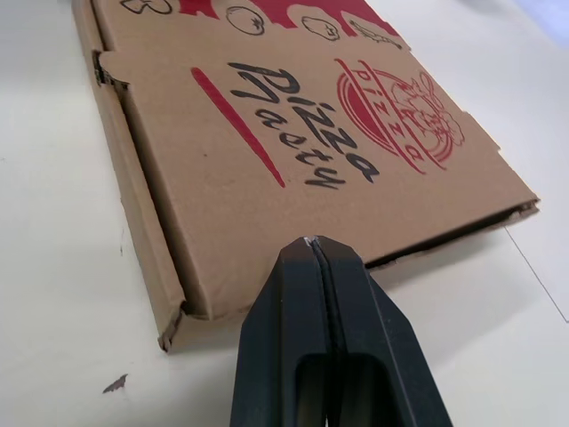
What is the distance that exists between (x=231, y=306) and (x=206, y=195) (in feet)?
0.111

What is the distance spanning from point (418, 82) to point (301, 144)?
10.8cm

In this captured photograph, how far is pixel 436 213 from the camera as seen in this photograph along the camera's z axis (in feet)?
0.441

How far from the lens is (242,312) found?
0.085 m

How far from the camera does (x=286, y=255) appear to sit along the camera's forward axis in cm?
7.7

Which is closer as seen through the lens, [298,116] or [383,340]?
[383,340]

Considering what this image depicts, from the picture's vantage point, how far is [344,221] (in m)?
0.114

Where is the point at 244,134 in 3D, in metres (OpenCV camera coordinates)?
(-0.013, -0.027, 0.120)

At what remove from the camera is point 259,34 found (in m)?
0.159

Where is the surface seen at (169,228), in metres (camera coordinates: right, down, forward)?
(-0.031, 0.004, 0.094)

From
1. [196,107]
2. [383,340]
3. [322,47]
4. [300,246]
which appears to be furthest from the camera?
[322,47]

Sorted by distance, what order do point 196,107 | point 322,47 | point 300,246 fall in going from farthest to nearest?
point 322,47 > point 196,107 > point 300,246

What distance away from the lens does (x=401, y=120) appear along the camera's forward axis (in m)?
0.165

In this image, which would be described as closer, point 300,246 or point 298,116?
point 300,246

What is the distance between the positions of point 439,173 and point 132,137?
12.4 cm

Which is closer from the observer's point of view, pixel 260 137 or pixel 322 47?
pixel 260 137

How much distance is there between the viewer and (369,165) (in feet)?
0.446

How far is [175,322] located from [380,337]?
5.3 cm

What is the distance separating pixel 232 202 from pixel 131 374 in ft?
0.197

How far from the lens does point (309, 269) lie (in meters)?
0.072

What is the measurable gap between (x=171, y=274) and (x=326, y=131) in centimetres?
8.3

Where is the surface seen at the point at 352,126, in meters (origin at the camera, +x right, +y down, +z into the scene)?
(0.029, -0.037, 0.146)

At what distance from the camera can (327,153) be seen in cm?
13.1
